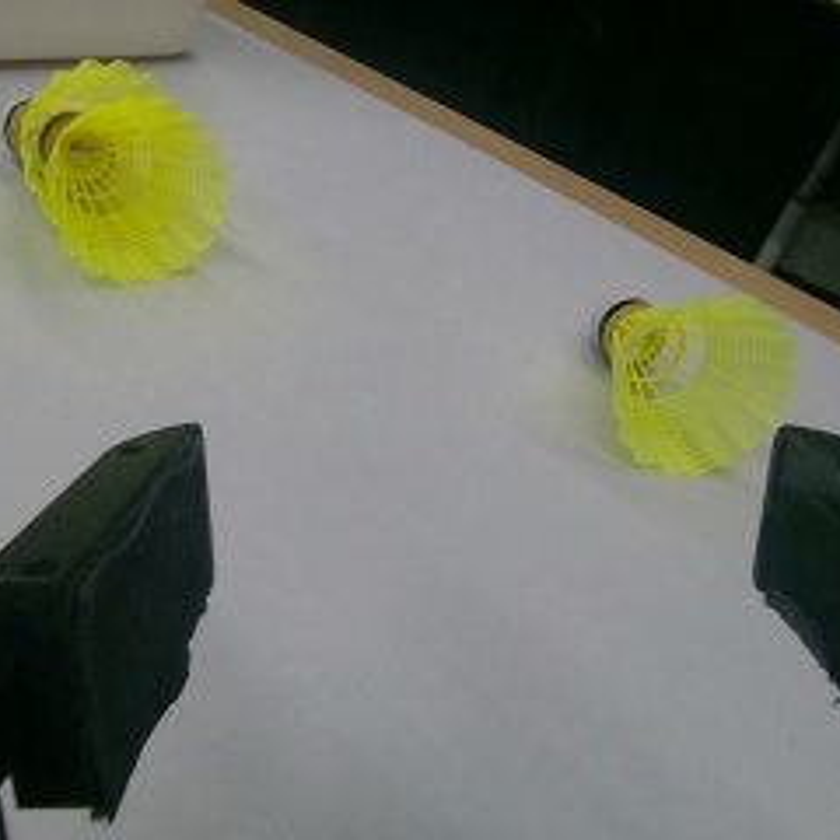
### The larger yellow shuttlecock at (113, 166) doesn't move. Which way, right or left, does the smaller shuttlecock at (698, 383) need to travel in the image to reach it?
Left

### With the gripper camera view in mind, would the larger yellow shuttlecock at (113, 166) be wider than 14 cm? (yes/no)
No

### In image coordinates, must the smaller shuttlecock at (698, 383) move up or down to reach the larger yellow shuttlecock at (113, 166)?
Up

